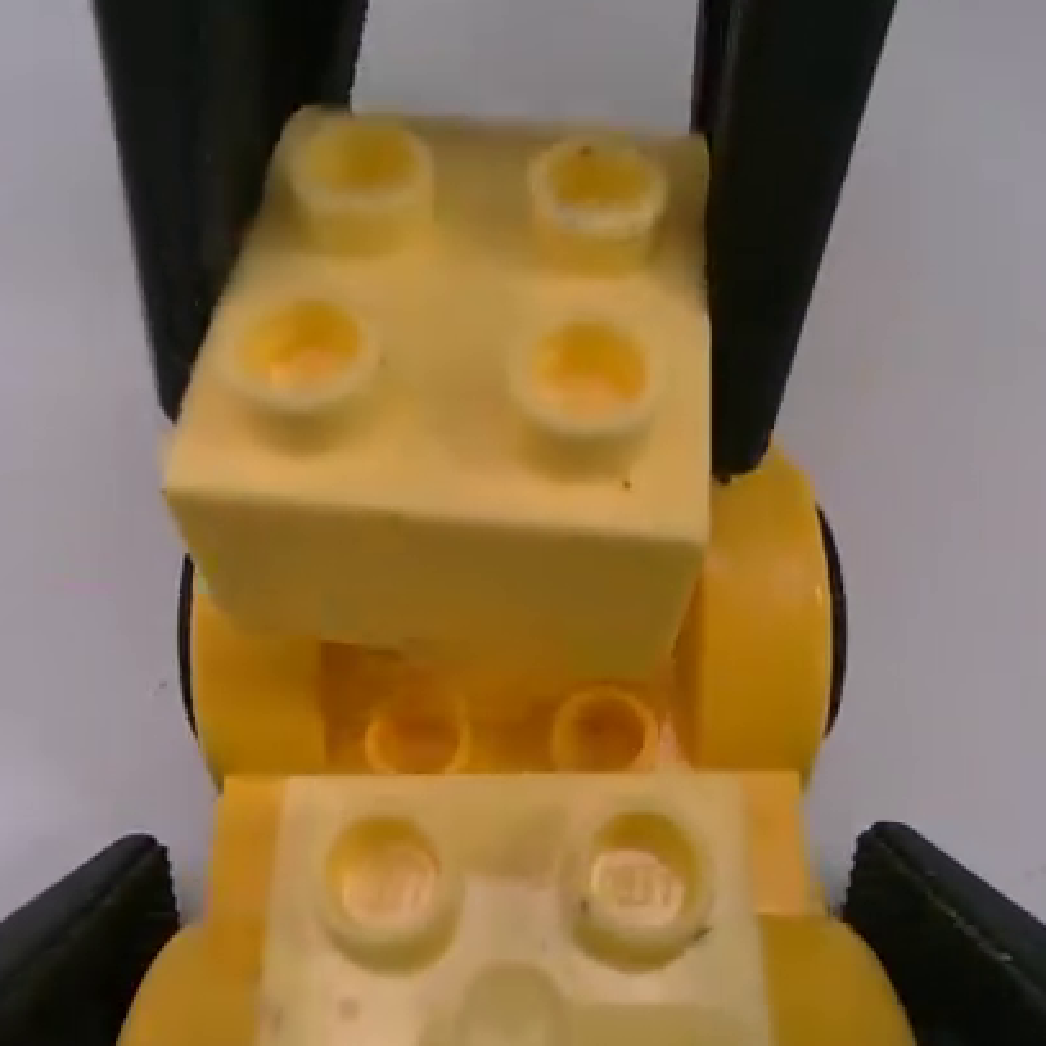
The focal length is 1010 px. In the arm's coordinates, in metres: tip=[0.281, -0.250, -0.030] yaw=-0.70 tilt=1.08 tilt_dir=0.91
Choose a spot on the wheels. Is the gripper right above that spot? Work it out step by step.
Wheels: pixel (772, 625)
Where the gripper would land: (512, 885)
Gap right in the picture ≈ 0.022 m
Gap up in the picture ≈ 0.012 m
Picture right, in the arm's axes = (cos(yaw), sin(yaw)) = (cos(-0.70), sin(-0.70)) = (0.765, -0.644)
Picture up, in the arm's axes = (-sin(yaw), cos(yaw)) = (0.644, 0.765)
Move = gap right × picture right + gap up × picture up = 0.022 × (0.765, -0.644) + 0.012 × (0.644, 0.765) = (0.025, -0.005) m
Target = tip + move = (0.281, -0.250) + (0.025, -0.005) = (0.306, -0.255) m
Distance to move = √(0.025² + (-0.005)²) = 0.025 m
Lined up (within 0.02 m)? 0.025 ≥ 0.02, so no
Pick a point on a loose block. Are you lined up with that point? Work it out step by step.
Loose block: pixel (445, 458)
Where the gripper would land: (512, 885)
Gap right in the picture ≈ 0.000 m
Gap up in the picture ≈ 0.011 m
Picture right, in the arm's axes = (cos(yaw), sin(yaw)) = (cos(-0.70), sin(-0.70)) = (0.765, -0.644)
Picture up, in the arm's axes = (-sin(yaw), cos(yaw)) = (0.644, 0.765)
Move = gap right × picture right + gap up × picture up = 0.000 × (0.765, -0.644) + 0.011 × (0.644, 0.765) = (0.007, 0.008) m
Target = tip + move = (0.281, -0.250) + (0.007, 0.008) = (0.288, -0.242) m
Distance to move = √(0.007² + 0.008²) = 0.011 m
Lined up (within 0.02 m)? 0.011 < 0.02, so yes
